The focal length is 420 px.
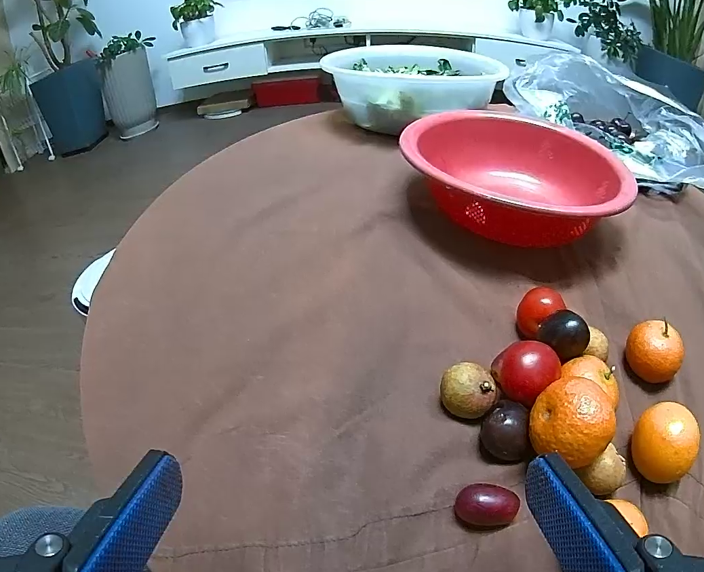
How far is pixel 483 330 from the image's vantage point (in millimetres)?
257

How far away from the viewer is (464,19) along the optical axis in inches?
74.38

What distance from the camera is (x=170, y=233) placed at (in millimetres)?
362

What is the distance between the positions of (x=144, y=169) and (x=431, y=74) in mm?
1671

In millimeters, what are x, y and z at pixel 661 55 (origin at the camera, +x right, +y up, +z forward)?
(1572, 1264, 1487)

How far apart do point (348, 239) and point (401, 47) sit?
45.7 centimetres

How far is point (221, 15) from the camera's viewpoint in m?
1.891

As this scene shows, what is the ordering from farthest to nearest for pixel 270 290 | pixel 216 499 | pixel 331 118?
pixel 331 118, pixel 270 290, pixel 216 499

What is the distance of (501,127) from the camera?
404mm

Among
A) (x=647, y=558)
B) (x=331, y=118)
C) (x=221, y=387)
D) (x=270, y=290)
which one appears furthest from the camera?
(x=331, y=118)

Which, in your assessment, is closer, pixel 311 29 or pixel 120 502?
pixel 120 502

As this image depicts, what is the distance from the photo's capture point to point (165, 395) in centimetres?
22.6

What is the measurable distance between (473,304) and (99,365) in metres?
0.259

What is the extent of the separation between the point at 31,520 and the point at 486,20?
8.224 feet

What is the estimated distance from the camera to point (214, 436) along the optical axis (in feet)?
0.673

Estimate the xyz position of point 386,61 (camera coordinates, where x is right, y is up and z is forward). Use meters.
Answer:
(0.055, 0.364, 0.608)

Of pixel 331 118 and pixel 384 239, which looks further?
pixel 331 118

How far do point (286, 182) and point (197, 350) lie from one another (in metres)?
0.231

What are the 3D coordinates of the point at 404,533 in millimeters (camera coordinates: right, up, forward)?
(24, -110, 164)

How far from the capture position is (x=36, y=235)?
1463mm

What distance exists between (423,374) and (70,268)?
4.800ft

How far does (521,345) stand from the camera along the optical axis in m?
0.205

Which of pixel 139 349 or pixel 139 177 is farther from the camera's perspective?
pixel 139 177
